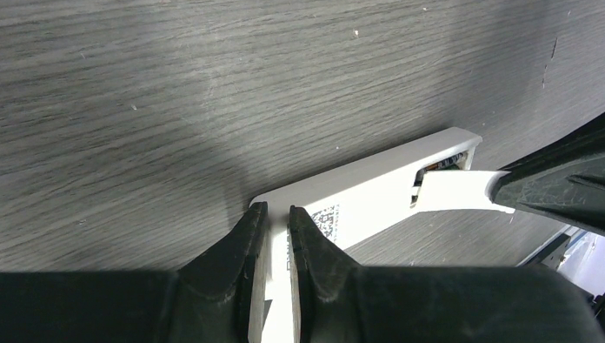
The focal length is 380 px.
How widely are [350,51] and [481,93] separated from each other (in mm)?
125

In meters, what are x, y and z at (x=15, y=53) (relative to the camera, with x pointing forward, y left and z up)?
(0.093, 0.075, 0.031)

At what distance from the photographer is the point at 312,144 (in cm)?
17.2

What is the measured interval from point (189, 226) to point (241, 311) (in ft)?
0.268

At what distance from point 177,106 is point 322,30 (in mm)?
65

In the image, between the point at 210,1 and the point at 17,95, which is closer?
the point at 17,95

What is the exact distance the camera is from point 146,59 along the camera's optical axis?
0.372ft

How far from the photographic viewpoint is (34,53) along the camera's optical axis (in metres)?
0.095

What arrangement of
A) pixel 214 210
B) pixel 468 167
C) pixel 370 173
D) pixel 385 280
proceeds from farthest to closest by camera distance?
pixel 468 167 > pixel 370 173 > pixel 214 210 > pixel 385 280

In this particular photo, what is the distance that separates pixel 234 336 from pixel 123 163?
82 mm

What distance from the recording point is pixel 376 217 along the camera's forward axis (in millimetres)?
188

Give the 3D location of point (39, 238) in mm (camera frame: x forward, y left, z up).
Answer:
(115, 84, -21)

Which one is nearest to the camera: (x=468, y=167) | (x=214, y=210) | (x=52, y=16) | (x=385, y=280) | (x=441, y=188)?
(x=385, y=280)

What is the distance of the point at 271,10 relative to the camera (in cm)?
13.2

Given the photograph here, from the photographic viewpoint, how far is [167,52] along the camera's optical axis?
0.382ft

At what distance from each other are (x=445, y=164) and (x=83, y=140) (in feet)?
0.585

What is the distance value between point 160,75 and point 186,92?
0.035 ft

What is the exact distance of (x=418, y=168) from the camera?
195mm

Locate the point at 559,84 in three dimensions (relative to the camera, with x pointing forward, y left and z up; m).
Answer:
(0.315, -0.211, 0.072)

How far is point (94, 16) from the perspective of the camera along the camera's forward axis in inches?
3.94

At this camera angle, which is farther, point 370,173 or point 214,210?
point 370,173

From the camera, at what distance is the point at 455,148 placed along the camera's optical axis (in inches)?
8.32
